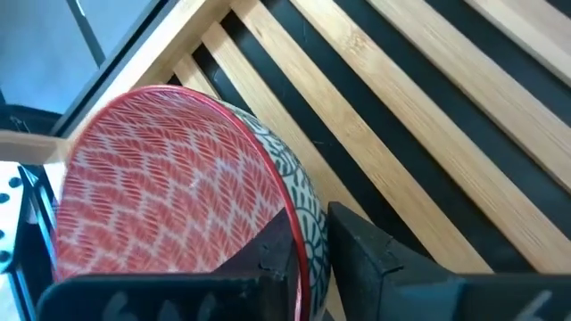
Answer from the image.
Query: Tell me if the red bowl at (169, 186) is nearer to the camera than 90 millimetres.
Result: No.
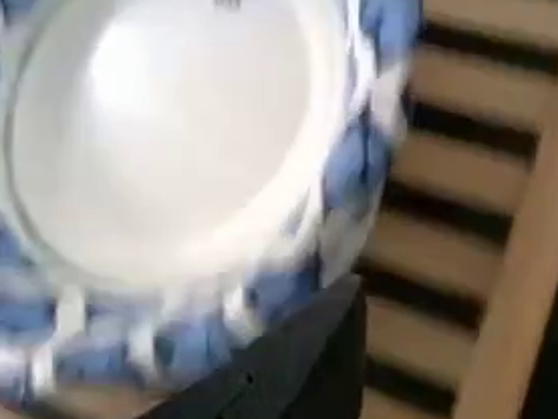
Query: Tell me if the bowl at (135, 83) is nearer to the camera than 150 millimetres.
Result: No.
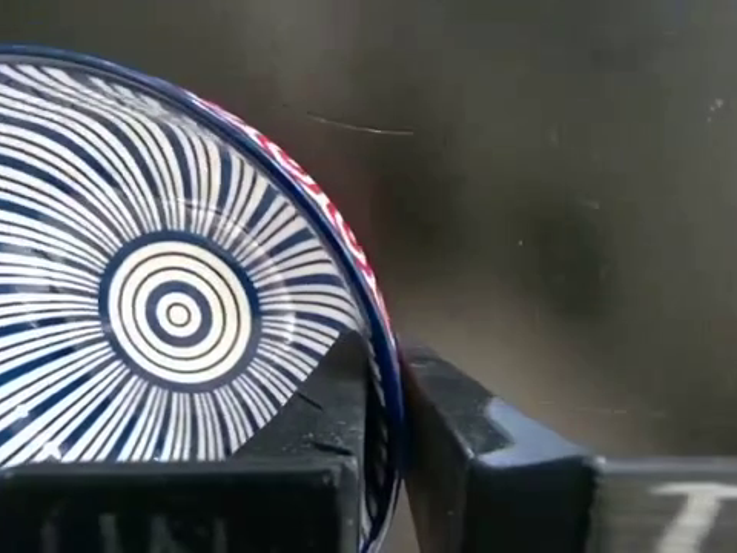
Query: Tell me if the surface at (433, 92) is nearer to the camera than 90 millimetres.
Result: No.
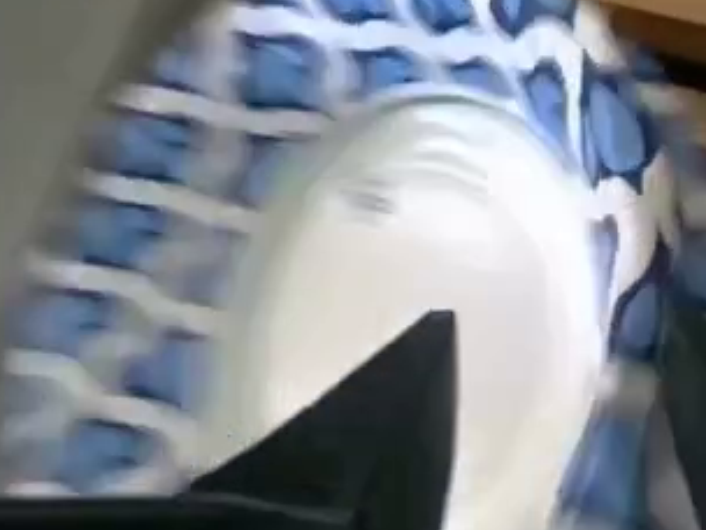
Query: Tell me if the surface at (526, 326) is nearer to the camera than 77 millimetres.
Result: No.
